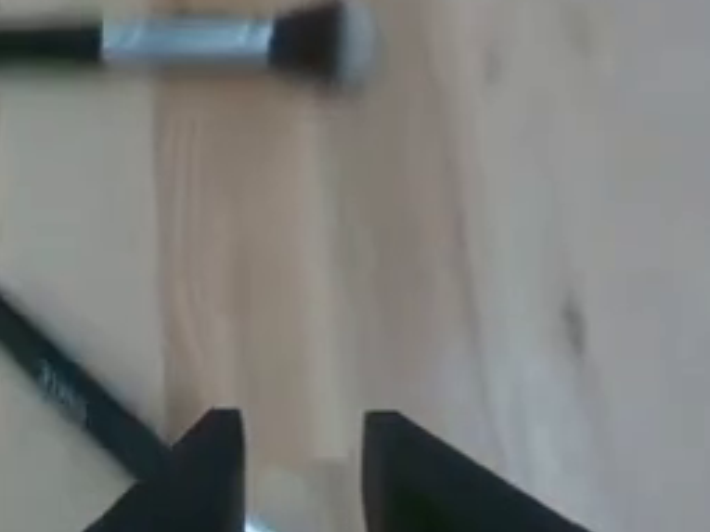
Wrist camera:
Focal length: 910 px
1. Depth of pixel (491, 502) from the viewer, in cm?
8
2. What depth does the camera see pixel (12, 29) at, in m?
0.24
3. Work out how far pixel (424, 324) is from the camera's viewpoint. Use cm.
23
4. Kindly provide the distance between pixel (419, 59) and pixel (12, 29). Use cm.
11
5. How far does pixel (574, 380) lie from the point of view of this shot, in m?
0.23
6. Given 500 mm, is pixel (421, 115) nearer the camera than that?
Yes.
